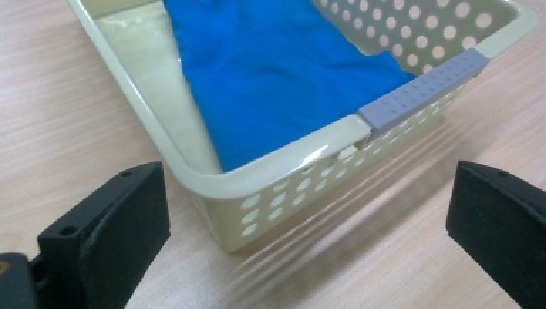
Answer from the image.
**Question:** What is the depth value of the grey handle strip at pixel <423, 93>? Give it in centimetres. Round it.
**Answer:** 12

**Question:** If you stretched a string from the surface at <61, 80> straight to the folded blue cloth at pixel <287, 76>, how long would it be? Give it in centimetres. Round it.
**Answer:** 17

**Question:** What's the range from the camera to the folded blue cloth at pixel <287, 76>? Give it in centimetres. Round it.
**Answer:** 21

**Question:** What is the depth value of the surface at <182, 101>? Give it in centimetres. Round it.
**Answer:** 23

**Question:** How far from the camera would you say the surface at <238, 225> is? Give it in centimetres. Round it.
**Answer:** 14

